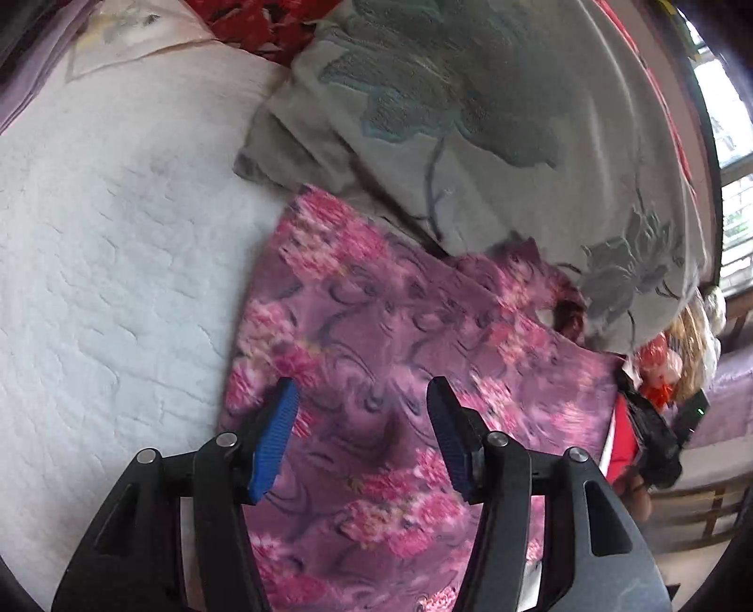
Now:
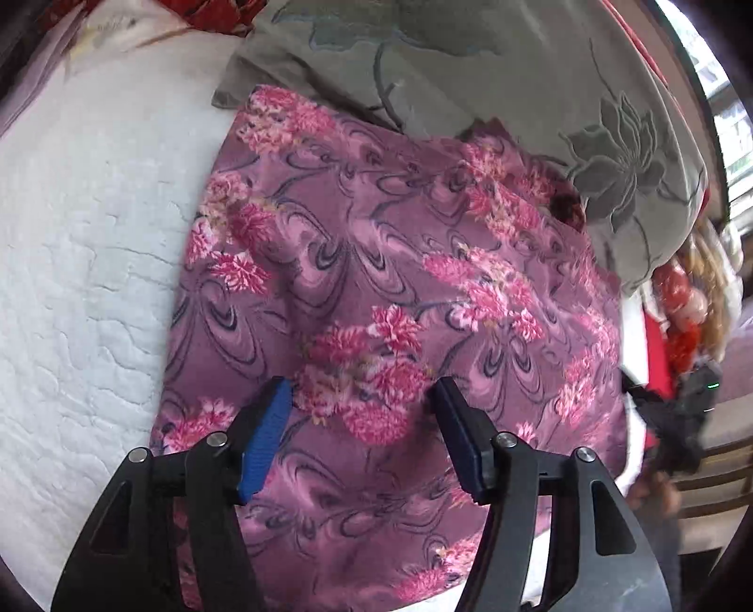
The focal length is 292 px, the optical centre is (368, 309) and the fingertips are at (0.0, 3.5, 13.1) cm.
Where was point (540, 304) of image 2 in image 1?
[524, 420]
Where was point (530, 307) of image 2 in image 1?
[515, 428]
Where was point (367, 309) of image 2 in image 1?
[412, 452]
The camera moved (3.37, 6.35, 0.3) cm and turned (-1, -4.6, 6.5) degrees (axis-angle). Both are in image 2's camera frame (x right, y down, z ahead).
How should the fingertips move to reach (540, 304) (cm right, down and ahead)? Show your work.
Match in image 1: (524, 420)
Lens distortion: too large to triangulate
Depth ≈ 16.6 cm
Right of the camera ≈ 11.2 cm
Down from the camera ≈ -0.3 cm
From the fingertips = (right, down, depth) - fingertips = (11.2, -0.3, 16.6) - (0.0, 3.5, 13.1) = (11.2, -3.8, 3.5) cm
Between the fingers? no
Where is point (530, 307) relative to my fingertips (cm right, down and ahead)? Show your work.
Match in image 1: (515, 428)
Lens distortion: too large to triangulate
Depth ≈ 15.9 cm
Right of the camera ≈ 9.9 cm
Down from the camera ≈ -0.1 cm
From the fingertips = (right, down, depth) - fingertips = (9.9, -0.1, 15.9) - (0.0, 3.5, 13.1) = (9.9, -3.6, 2.8) cm
Between the fingers? no
